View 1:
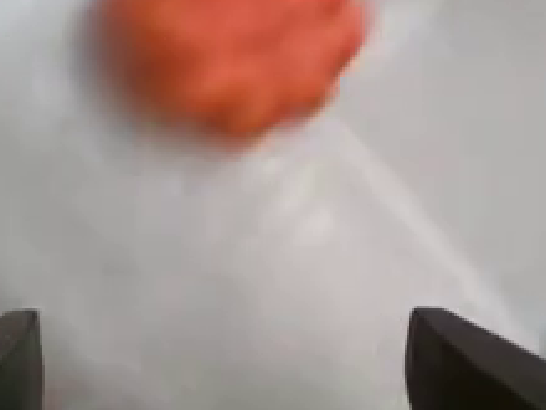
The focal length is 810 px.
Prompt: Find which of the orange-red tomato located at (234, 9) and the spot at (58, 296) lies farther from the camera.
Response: The spot at (58, 296)

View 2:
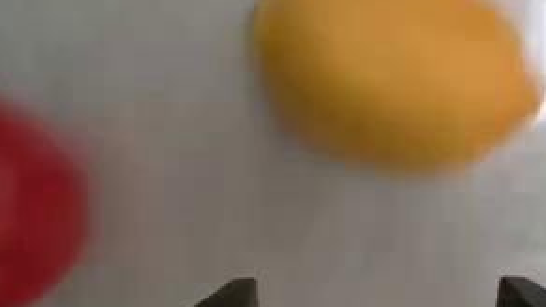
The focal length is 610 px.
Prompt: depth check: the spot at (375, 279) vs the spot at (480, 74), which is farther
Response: The spot at (375, 279)

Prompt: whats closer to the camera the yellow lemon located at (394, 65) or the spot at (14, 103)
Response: The yellow lemon located at (394, 65)

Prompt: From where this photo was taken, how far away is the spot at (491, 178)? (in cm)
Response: 18.8 cm

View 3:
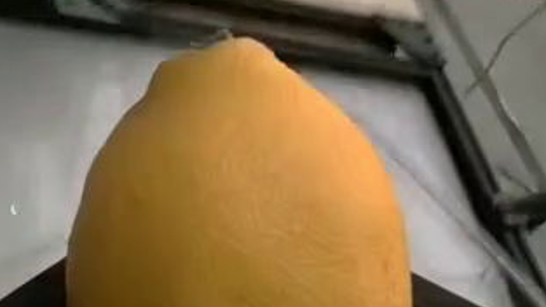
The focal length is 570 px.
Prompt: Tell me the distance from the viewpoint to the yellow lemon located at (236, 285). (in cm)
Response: 7.1 cm

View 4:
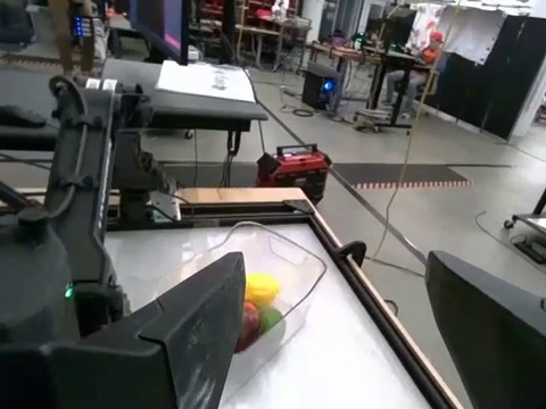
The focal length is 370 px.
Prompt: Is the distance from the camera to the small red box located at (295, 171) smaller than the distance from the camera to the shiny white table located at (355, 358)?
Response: No

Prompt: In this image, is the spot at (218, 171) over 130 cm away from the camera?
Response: Yes

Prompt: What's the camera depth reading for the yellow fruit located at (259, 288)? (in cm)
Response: 55.9 cm

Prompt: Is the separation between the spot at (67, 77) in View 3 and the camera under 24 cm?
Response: No

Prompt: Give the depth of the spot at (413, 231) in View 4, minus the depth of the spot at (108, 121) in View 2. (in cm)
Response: 246.8 cm

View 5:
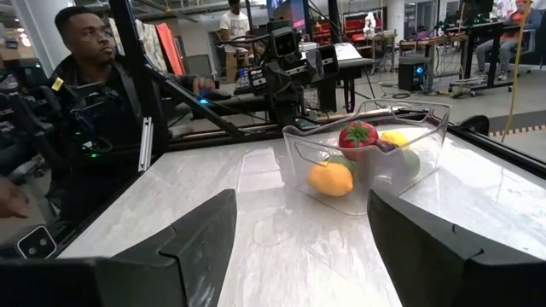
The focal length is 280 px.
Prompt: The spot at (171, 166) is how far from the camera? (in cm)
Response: 63.5 cm

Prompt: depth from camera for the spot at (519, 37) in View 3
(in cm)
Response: 271.7 cm

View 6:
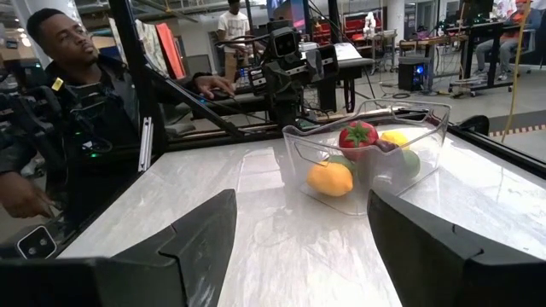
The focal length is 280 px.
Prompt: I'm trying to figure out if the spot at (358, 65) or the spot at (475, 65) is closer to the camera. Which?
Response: The spot at (358, 65)

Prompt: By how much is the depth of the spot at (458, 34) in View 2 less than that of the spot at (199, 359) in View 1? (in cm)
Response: 14.2 cm

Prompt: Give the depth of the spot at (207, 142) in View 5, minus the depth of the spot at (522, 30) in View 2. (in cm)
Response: 54.7 cm

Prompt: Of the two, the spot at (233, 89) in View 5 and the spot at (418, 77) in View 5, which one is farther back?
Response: The spot at (418, 77) in View 5

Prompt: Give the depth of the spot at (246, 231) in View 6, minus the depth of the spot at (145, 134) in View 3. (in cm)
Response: 30.6 cm

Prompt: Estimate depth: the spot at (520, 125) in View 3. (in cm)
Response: 229.5 cm

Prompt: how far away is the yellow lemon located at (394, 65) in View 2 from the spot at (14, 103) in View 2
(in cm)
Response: 13.1 cm

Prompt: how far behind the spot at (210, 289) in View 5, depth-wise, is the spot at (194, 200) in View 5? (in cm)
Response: 39.7 cm

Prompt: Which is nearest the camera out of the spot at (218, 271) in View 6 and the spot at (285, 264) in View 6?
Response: The spot at (218, 271) in View 6

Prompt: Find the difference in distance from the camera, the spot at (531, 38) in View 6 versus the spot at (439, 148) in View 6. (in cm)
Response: 410.1 cm

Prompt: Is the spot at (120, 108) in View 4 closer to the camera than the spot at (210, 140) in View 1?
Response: No

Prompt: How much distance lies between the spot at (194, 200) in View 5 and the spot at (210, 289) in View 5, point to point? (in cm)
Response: 41.7 cm

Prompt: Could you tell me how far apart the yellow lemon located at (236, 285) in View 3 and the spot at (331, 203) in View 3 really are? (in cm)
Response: 1.7 cm

